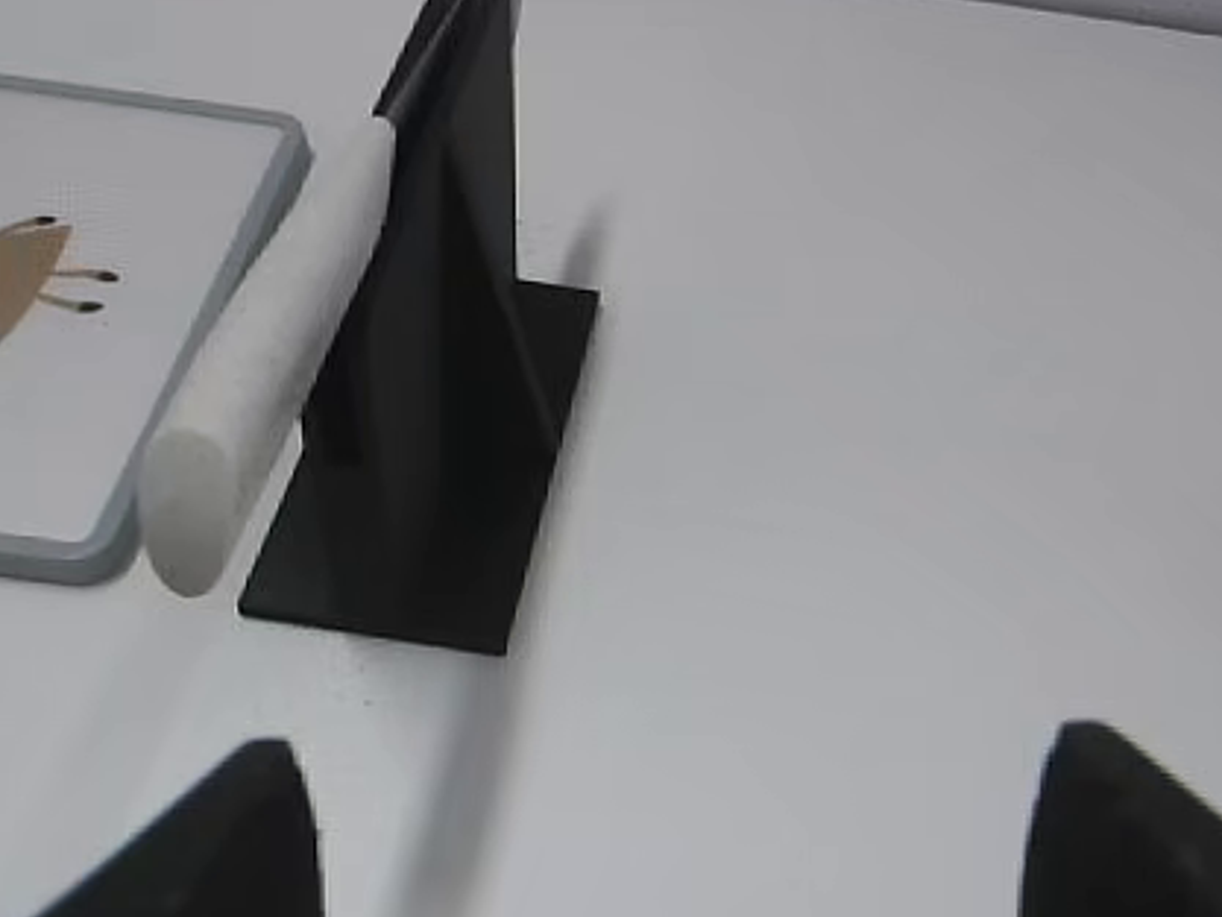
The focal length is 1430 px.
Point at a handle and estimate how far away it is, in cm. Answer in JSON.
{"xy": [212, 449], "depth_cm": 26.3}
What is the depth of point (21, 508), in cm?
42.6
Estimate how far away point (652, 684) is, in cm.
41.3
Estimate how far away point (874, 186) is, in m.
0.566
